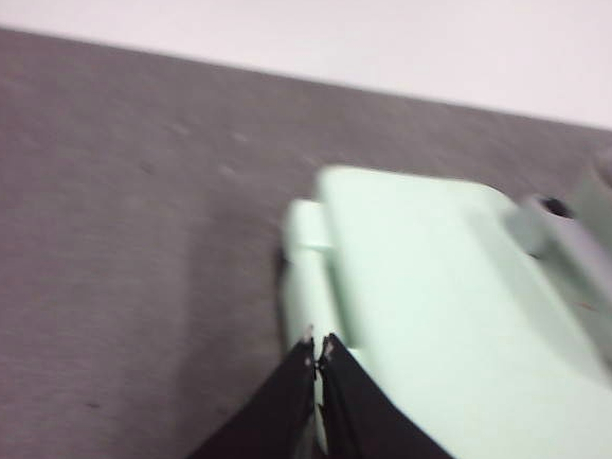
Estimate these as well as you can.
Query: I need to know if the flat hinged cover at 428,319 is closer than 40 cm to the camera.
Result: Yep
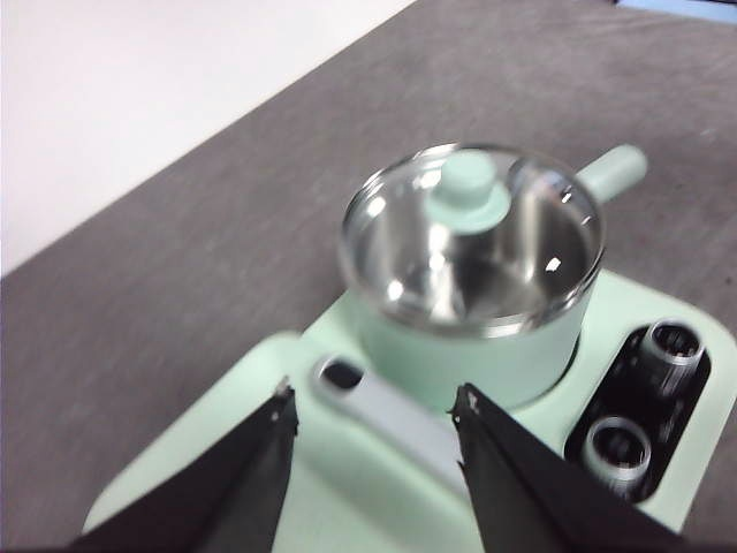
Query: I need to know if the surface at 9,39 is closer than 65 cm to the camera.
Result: Yep
